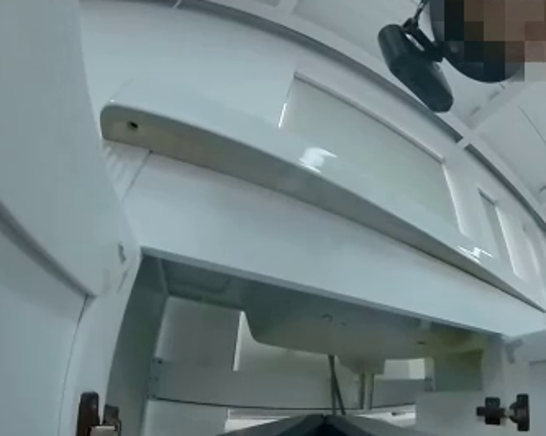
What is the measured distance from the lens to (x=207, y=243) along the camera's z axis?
0.199 m

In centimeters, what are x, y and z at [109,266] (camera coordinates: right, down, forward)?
(-9.3, 2.2, 13.2)

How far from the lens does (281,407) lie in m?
0.480

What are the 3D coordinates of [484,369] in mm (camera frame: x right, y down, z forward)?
(378, 254, 281)

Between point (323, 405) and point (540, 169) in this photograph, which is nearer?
point (323, 405)

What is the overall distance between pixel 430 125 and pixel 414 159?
1.547 feet

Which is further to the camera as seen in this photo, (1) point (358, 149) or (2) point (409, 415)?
(1) point (358, 149)

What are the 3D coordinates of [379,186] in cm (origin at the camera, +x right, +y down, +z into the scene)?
(11.5, -4.0, 26.5)

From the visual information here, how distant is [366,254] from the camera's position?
0.247m

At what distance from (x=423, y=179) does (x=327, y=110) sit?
2.932 ft

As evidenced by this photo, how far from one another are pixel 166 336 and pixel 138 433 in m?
0.226

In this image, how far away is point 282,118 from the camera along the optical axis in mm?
1478

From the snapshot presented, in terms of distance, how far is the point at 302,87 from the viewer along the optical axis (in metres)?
1.788

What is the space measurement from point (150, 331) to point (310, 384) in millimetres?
408

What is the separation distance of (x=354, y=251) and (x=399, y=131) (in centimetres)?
215.3

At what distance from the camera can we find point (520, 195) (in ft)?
7.601

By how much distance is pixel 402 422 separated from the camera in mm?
647

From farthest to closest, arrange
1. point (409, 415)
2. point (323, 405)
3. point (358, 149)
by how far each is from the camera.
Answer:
point (358, 149) → point (409, 415) → point (323, 405)

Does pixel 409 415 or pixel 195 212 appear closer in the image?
pixel 195 212

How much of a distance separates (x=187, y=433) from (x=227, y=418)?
100mm

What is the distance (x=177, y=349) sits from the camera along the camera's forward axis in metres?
0.526

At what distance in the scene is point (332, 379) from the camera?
54.0cm

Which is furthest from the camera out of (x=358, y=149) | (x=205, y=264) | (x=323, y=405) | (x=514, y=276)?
(x=358, y=149)
